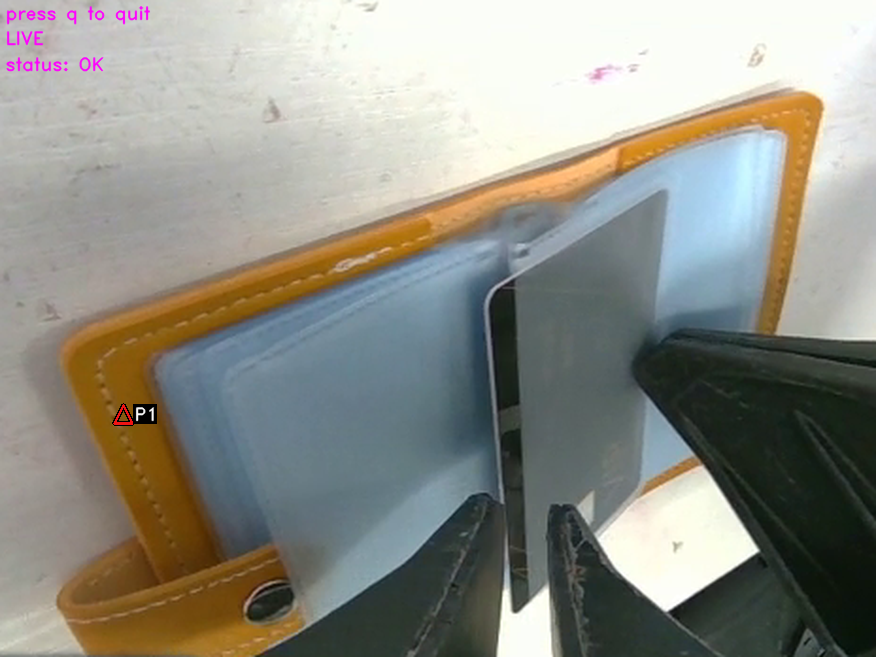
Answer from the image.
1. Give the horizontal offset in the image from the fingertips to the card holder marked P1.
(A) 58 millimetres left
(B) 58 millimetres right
A
